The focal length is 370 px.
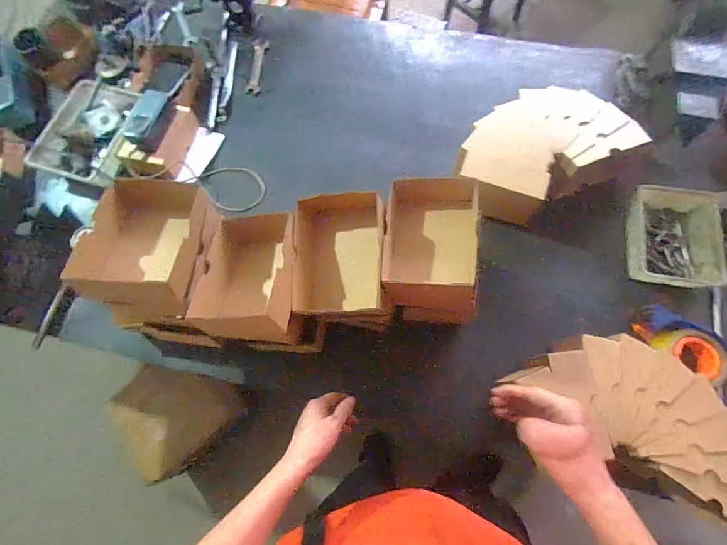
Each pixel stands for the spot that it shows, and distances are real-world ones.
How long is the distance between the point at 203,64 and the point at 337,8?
769 millimetres

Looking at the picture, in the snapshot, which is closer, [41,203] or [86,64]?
[41,203]

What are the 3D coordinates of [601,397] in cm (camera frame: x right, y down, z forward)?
(36.1, 19.0, 56.8)

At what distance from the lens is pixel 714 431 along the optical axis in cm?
55.2

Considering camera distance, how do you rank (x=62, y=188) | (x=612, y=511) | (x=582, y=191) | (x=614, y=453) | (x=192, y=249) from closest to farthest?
(x=612, y=511), (x=192, y=249), (x=614, y=453), (x=582, y=191), (x=62, y=188)

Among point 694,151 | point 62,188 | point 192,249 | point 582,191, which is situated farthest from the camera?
point 62,188

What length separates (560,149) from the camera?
0.741m

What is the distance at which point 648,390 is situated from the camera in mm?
563

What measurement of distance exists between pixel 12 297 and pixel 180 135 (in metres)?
0.493

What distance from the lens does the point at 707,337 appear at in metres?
0.650

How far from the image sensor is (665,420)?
0.552 metres

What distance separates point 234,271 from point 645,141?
2.585 ft

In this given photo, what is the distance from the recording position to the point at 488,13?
1698mm

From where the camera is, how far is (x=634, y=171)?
0.729 m

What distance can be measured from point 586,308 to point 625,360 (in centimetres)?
15.5

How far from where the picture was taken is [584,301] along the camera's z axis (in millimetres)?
723

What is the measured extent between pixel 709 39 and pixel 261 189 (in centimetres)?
97.6

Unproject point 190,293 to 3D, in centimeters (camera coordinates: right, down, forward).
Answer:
(-22.8, 2.7, 48.8)

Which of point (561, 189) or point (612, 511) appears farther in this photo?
point (561, 189)

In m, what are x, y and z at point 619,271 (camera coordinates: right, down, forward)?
(0.492, -0.002, 0.719)

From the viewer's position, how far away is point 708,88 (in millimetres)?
732

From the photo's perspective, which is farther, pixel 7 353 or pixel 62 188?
pixel 62 188

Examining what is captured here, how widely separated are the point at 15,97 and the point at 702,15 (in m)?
1.535
